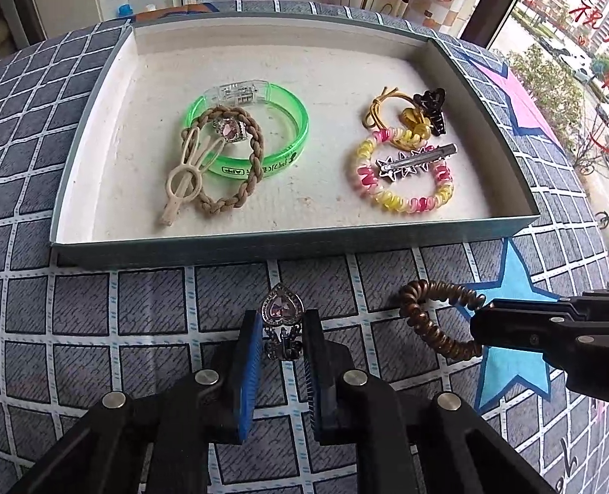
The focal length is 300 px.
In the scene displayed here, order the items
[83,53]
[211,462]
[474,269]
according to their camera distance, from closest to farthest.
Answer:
[211,462], [474,269], [83,53]

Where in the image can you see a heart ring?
(283, 308)

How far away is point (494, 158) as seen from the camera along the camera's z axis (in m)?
0.20

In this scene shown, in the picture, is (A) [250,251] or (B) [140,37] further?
(B) [140,37]

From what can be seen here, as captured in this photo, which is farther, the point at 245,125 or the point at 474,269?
the point at 474,269

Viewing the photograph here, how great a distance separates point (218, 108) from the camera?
15.5 centimetres

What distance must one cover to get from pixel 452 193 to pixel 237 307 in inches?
6.10

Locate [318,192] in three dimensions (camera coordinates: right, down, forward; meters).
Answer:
(0.008, -0.032, 0.176)

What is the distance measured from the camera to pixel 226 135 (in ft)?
0.55

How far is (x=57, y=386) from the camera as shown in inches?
4.30

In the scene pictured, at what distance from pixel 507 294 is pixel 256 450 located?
0.19m

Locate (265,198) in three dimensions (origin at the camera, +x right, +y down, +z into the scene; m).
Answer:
(-0.022, -0.027, 0.169)

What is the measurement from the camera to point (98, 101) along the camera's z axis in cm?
14.9

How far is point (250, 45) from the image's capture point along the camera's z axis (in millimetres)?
229

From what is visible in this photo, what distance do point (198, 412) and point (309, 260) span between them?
10.8 centimetres

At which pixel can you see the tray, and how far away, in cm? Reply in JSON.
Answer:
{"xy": [259, 244], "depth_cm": 13.4}

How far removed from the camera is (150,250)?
122mm

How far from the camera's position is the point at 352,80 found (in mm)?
227

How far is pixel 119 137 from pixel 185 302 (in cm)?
12.5
